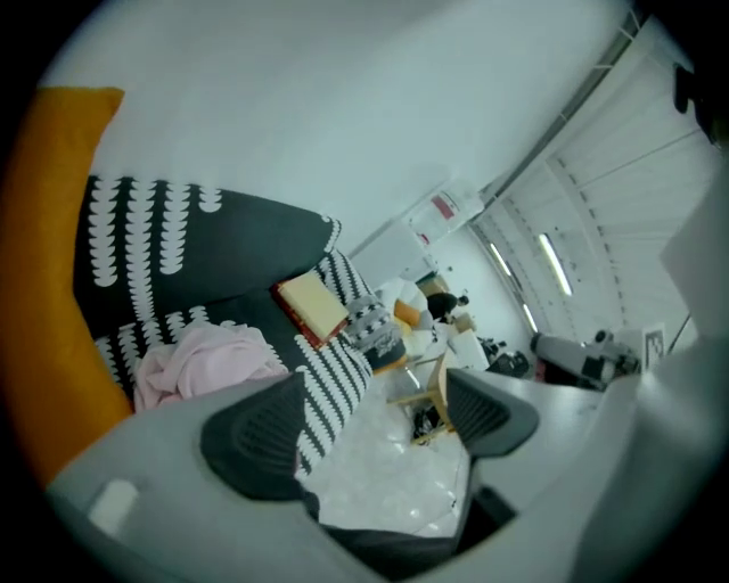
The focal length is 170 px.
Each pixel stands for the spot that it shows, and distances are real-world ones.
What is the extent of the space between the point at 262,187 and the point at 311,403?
2.096 ft

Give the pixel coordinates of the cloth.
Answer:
(206,360)

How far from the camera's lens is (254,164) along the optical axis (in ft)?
0.946

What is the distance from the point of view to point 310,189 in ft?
1.552

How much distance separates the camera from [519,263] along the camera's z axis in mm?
4206

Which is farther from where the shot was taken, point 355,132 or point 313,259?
point 313,259

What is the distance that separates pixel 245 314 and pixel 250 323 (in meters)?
0.033

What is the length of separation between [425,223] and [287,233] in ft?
2.837

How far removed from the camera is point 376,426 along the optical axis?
41.57 inches

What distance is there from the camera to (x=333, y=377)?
588mm

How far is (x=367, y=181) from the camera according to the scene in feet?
1.981

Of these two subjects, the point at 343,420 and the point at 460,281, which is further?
the point at 460,281

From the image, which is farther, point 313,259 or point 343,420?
point 313,259

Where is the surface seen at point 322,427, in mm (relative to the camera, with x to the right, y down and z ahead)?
(-148, 442, 458)

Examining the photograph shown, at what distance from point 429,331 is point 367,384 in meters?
1.511

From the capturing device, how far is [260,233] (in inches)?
16.34

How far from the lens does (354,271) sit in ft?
2.569

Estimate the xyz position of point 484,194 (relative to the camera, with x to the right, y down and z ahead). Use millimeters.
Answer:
(2443, -2046, 2944)
